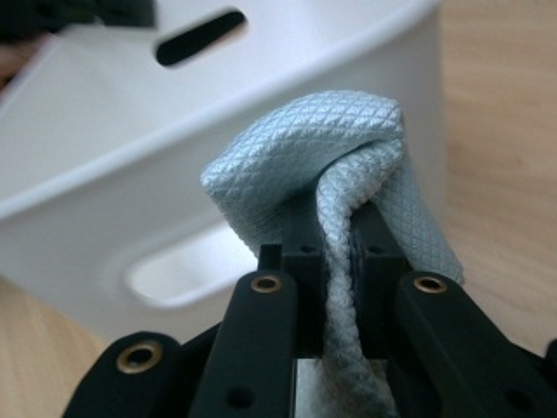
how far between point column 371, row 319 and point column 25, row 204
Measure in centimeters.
11.2
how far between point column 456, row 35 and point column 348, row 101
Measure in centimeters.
36.1
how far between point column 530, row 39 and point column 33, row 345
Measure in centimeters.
47.7
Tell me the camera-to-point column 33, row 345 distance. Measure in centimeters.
27.9
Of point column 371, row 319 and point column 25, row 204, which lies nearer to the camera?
point column 371, row 319
